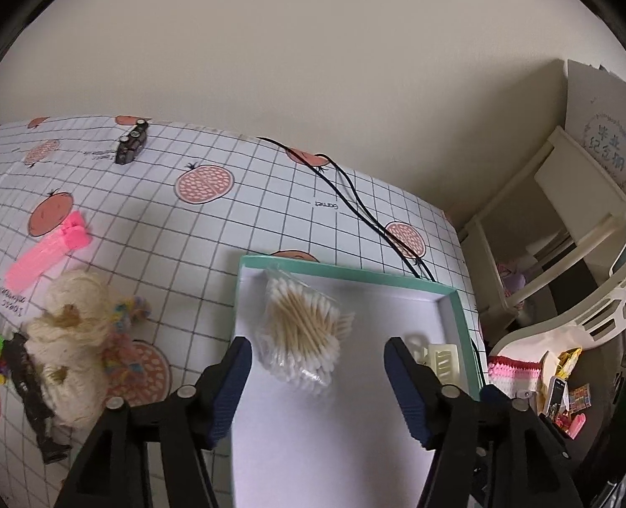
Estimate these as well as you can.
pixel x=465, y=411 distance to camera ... 2.3 inches.
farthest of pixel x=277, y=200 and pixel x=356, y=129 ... Pixel x=356, y=129.
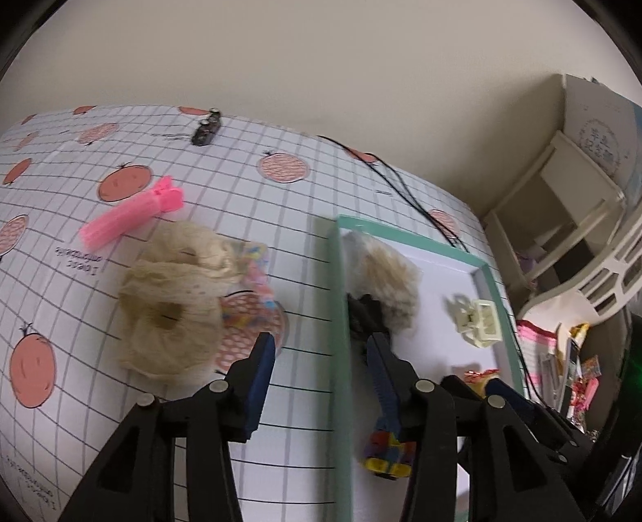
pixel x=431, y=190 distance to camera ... 16.5 inches.
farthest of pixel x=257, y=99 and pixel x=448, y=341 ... Pixel x=257, y=99.
